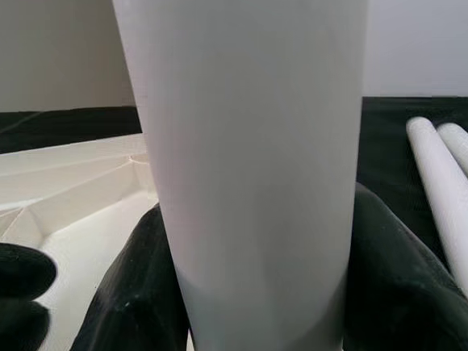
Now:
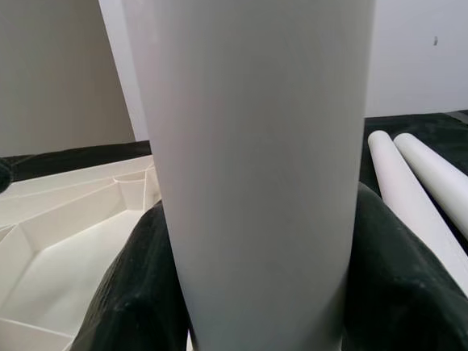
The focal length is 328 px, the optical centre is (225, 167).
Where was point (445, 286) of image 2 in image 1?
on the gripper
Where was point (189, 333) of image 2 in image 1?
on the gripper
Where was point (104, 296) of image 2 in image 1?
on the gripper
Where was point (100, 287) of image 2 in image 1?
on the gripper
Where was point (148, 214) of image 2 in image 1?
on the gripper
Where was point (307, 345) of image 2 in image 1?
on the gripper
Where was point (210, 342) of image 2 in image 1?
on the gripper
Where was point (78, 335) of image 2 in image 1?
on the gripper
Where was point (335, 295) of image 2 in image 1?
on the gripper
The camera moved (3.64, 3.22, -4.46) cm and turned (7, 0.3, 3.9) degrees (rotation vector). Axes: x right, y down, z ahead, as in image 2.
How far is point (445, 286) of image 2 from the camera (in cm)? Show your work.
Match in image 1: it moves with the camera, so can't triangulate
Estimated depth ≈ 5.6 cm
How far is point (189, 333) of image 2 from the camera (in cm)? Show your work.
Match in image 1: it moves with the camera, so can't triangulate
Estimated depth ≈ 6.7 cm
